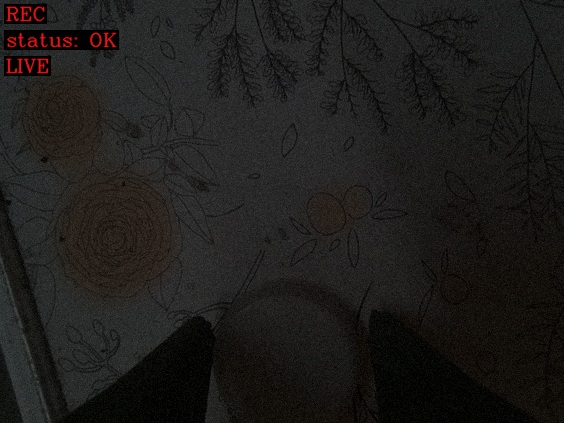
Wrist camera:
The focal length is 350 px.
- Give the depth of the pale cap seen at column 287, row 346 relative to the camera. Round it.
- 10 centimeters.
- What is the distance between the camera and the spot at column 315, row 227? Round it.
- 10 centimeters.
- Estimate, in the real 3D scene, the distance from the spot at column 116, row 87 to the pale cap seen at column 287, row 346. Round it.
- 9 centimeters.
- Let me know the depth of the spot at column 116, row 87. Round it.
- 11 centimeters.
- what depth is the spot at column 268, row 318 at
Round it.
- 9 centimeters.
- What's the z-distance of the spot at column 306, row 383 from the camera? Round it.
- 10 centimeters.
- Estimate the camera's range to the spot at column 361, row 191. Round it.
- 10 centimeters.
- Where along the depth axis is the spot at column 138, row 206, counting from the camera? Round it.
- 11 centimeters.
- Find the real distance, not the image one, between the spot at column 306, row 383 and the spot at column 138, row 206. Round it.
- 7 centimeters.
